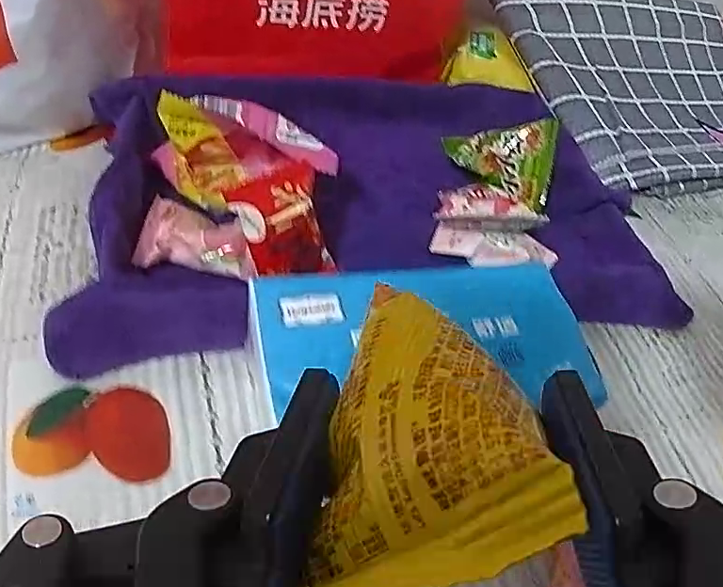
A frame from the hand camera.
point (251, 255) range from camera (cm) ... 30.3
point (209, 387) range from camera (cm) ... 28.3
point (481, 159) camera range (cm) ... 38.8
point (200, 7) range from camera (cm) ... 35.5
